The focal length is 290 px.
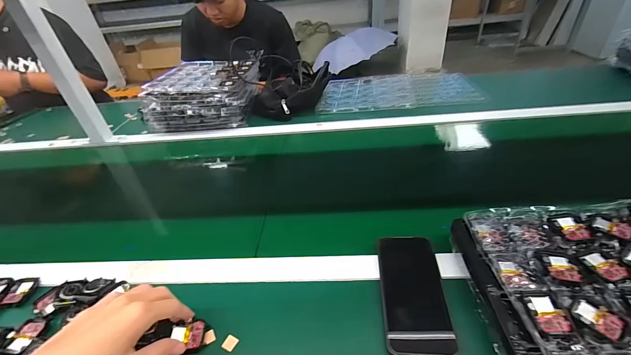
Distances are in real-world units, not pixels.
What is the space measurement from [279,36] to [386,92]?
55.2cm

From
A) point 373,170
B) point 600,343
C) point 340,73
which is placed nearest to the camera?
point 600,343

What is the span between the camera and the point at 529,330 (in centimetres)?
28.3

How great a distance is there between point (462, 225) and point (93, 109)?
92.6 cm

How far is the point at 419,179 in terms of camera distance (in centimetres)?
75.7

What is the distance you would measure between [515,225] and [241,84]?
27.45 inches

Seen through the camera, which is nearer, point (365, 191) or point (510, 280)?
point (510, 280)

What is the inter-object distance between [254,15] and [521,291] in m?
1.236

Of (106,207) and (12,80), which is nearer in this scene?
(12,80)

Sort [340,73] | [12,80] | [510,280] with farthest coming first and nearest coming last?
[340,73]
[12,80]
[510,280]

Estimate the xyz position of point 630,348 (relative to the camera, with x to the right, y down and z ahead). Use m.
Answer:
(0.288, 0.156, 0.266)

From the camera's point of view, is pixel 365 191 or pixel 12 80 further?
pixel 12 80

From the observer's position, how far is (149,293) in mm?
327

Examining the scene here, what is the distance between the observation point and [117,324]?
275 mm

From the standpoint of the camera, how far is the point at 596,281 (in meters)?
0.317

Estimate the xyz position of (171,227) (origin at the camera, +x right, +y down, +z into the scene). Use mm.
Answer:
(-510, 177, 1029)

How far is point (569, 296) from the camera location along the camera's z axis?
31.1 centimetres

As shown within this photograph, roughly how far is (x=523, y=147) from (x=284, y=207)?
1219 millimetres

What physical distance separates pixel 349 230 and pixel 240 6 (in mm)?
921

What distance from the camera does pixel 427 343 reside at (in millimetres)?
323

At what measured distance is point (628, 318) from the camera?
0.285 meters

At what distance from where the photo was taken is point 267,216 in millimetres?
935

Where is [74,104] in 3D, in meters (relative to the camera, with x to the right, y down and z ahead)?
(-0.613, -0.185, 0.742)
